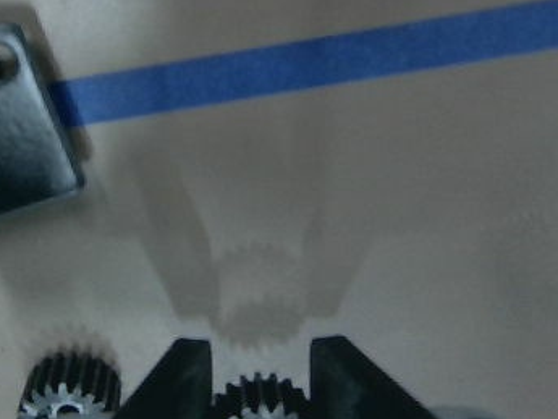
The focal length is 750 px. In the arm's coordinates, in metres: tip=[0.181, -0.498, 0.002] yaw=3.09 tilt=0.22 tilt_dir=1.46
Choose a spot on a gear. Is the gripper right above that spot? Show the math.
Gear: at (71, 390)
Where the gripper would land: (258, 371)
Gap right in the picture ≈ -0.041 m
Gap up in the picture ≈ -0.006 m
Picture right, in the arm's axes = (cos(yaw), sin(yaw)) = (cos(3.09), sin(3.09)) = (-0.999, 0.052)
Picture up, in the arm's axes = (-sin(yaw), cos(yaw)) = (-0.052, -0.999)
Move = gap right * picture right + gap up * picture up = -0.041 * (-0.999, 0.052) + (-0.006) * (-0.052, -0.999) = (0.041, 0.004) m
Goal = tip + move = (0.181, -0.498) + (0.041, 0.004) = (0.222, -0.494) m
Length of the move = sqrt(0.041^2 + 0.004^2) = 0.041 m
Lined up (within 0.02 m)? 0.041 >= 0.02, so no
